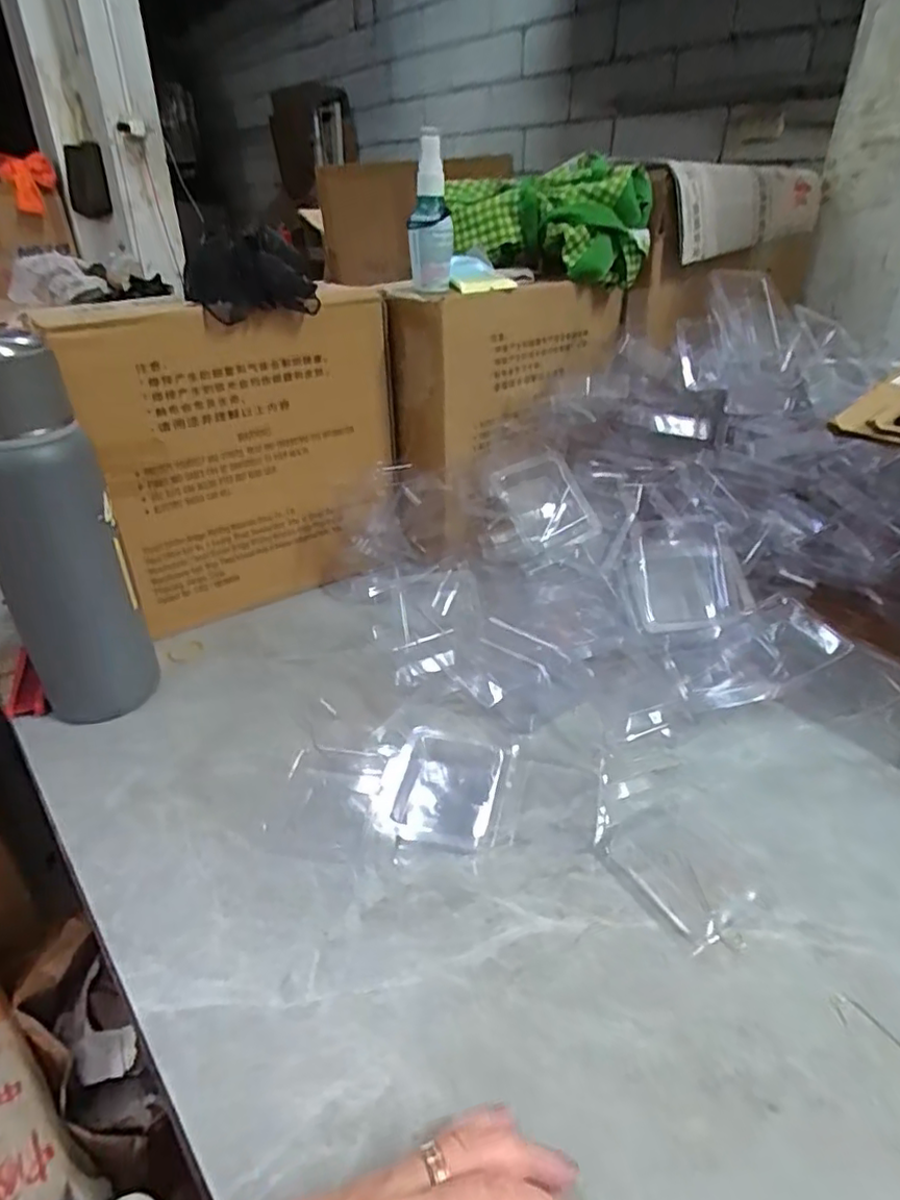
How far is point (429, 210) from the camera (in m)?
0.534
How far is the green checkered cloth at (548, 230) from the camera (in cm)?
66.0
